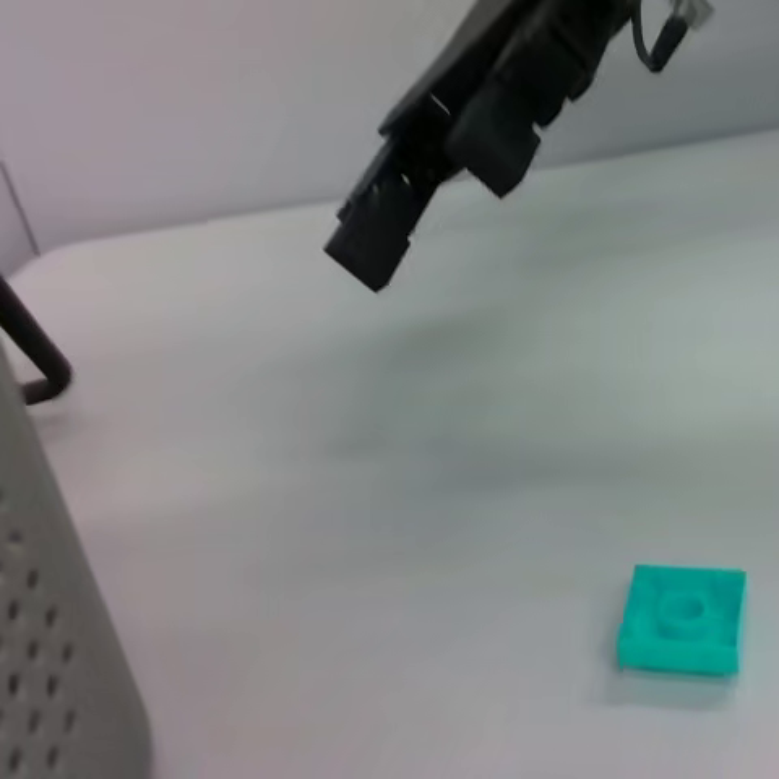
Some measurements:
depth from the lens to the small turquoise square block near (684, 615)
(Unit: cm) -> 26.5 cm
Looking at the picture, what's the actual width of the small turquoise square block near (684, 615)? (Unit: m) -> 0.030 m
